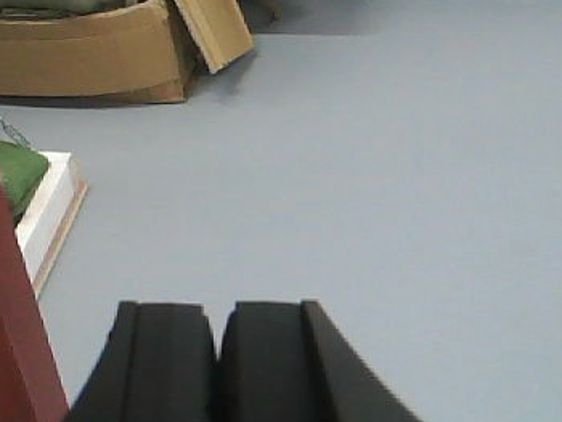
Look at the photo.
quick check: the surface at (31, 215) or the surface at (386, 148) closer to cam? the surface at (31, 215)
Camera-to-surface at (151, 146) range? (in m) 1.70 m
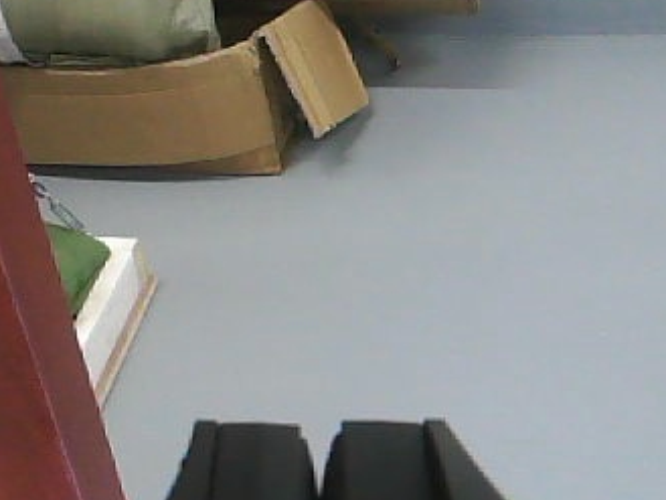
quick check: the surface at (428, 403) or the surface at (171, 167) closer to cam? the surface at (428, 403)
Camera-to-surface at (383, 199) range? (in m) 1.75 m
